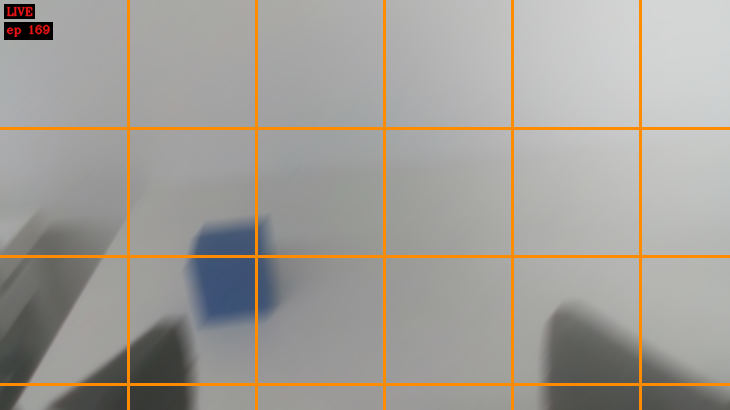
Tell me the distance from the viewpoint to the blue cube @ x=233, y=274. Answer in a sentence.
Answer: From where the picture was taken, the blue cube @ x=233, y=274 is about 15.8 in away.
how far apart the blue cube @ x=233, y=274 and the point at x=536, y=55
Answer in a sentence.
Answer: Measured point to point, the blue cube @ x=233, y=274 and the point at x=536, y=55 are 15.1 in apart.
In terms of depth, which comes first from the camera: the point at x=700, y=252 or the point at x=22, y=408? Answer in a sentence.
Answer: Looking at the point at x=700, y=252 and the point at x=22, y=408, the camera sits closer to the point at x=22, y=408.
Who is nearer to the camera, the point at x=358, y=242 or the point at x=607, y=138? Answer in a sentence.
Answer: Weighing the point at x=358, y=242 against the point at x=607, y=138 for camera distance, the nearer is the point at x=358, y=242.
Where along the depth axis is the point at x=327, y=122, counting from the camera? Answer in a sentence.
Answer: The estimated depth of the point at x=327, y=122 from the camera is 24.4 in.
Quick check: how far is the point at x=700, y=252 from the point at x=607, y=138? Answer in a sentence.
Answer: The straight-line distance between the point at x=700, y=252 and the point at x=607, y=138 is 8.6 in.
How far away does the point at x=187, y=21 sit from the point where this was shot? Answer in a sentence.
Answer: From the lens, the point at x=187, y=21 is about 22.3 in away.
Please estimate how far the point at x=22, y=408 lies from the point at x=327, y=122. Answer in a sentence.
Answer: Taking depth into account, the point at x=22, y=408 and the point at x=327, y=122 are 14.9 in apart.
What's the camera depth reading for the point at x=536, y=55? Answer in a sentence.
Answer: The range from the camera to the point at x=536, y=55 is 23.4 in.
